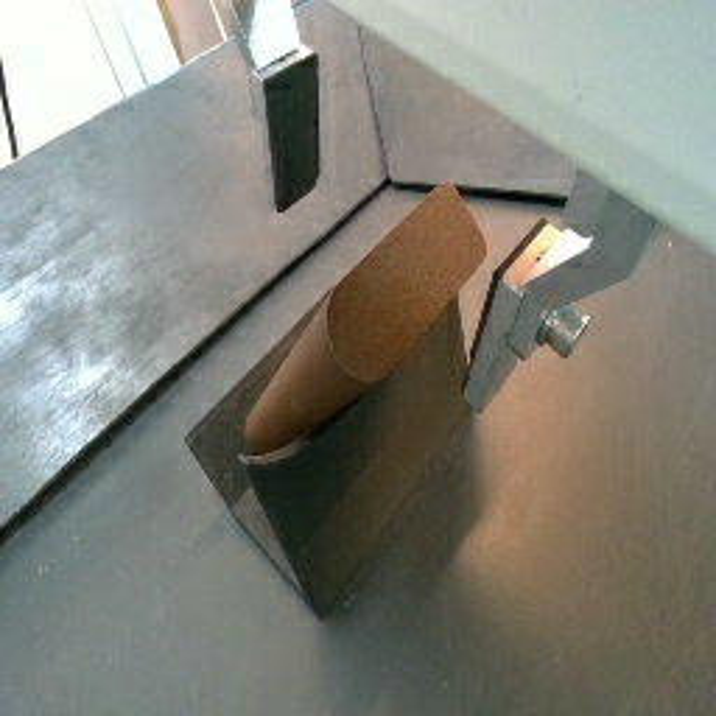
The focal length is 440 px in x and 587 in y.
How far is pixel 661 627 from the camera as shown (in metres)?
0.15

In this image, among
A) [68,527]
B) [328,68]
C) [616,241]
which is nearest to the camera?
[616,241]

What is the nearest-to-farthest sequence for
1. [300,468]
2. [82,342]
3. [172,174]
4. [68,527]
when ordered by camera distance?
[300,468] < [68,527] < [82,342] < [172,174]

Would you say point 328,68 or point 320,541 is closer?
point 320,541

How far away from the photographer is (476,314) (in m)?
0.29

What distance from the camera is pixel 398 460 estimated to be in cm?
20.7

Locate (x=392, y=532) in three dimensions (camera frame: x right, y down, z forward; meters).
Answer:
(0.020, 0.061, 0.207)

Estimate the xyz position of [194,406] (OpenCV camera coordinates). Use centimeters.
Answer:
(-11.7, 2.6, 32.9)

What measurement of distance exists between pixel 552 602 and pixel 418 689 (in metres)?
0.06

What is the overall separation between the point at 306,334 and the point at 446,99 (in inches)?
14.03

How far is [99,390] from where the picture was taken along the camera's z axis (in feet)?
1.10

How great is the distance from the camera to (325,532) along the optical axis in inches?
7.14

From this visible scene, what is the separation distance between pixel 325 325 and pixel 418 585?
0.11 metres

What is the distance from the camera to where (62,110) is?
45.9 centimetres

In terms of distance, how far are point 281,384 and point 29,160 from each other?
0.35 metres

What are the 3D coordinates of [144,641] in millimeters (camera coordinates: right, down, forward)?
(-101, 104, 213)

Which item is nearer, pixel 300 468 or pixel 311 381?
pixel 311 381

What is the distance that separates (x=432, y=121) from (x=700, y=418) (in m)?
0.32

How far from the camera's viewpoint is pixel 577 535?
0.18 meters

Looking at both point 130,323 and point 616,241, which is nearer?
point 616,241

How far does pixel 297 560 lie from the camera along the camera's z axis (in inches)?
6.86

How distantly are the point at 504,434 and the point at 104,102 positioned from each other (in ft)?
1.63

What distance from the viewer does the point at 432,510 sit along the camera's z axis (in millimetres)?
207
